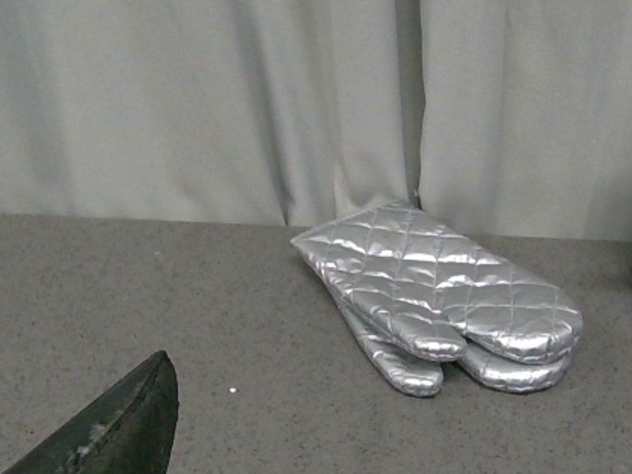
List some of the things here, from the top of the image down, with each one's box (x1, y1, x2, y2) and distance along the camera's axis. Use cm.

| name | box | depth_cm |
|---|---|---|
| silver oven mitt | [291, 202, 582, 365] | 55.6 |
| silver oven mitt | [336, 299, 570, 397] | 47.8 |

